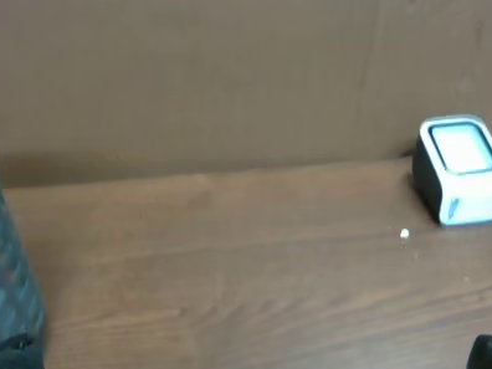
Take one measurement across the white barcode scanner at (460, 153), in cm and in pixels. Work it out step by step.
Physical span ≈ 14.3 cm
Endpoints: (457, 115), (467, 223)
Span in pixels = √((467 − 457)² + (223 − 115)²) = 108 px
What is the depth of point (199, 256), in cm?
49.6
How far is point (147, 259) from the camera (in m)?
0.497
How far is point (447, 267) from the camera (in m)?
0.461
